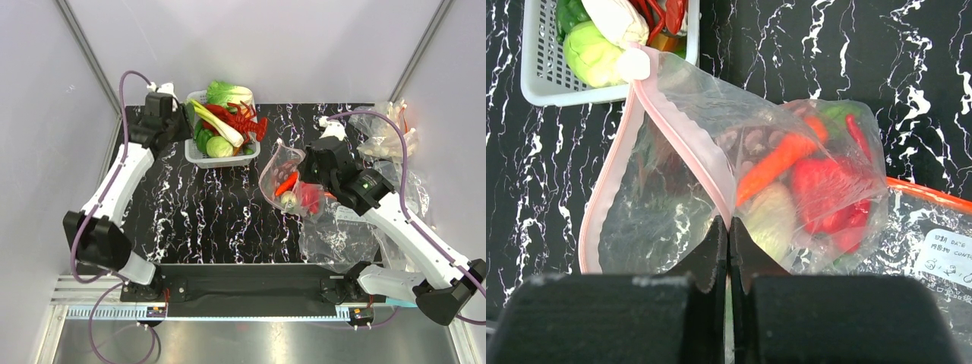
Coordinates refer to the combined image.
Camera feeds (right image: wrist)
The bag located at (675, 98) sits 16.5 cm from the camera.
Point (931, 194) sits 35.2 cm from the camera.
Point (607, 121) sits 49.3 cm from the camera.
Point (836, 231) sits 33.8 cm from the camera.
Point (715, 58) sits 45.0 cm from the camera.
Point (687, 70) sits 18.7 cm from the camera.
